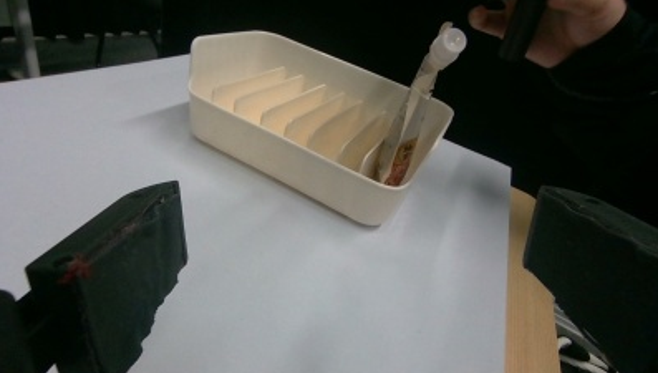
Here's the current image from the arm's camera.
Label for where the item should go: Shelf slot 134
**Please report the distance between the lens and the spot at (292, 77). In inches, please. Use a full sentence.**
Seen from the camera, the spot at (292, 77) lies at a depth of 16.2in.

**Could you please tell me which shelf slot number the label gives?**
134

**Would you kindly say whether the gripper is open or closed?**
Open

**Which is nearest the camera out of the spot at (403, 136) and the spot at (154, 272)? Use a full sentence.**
When the spot at (403, 136) and the spot at (154, 272) are compared by distance to the camera, the closer is the spot at (154, 272).

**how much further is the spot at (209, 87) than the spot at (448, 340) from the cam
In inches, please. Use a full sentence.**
Relative to the spot at (448, 340), the spot at (209, 87) is further back by 4.5in.

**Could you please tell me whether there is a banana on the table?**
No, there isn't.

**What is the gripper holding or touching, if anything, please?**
Nothing

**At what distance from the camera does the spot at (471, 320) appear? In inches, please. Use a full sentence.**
The spot at (471, 320) is at a depth of 10.3in.

